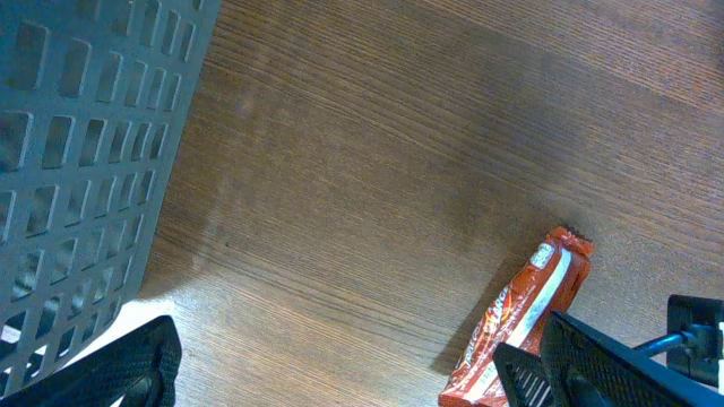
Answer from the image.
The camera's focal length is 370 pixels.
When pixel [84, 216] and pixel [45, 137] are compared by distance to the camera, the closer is pixel [45, 137].
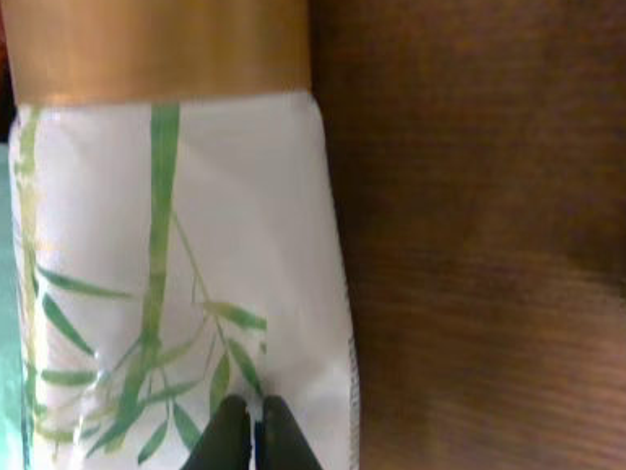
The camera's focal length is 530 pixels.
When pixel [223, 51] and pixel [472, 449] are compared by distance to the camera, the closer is pixel [223, 51].
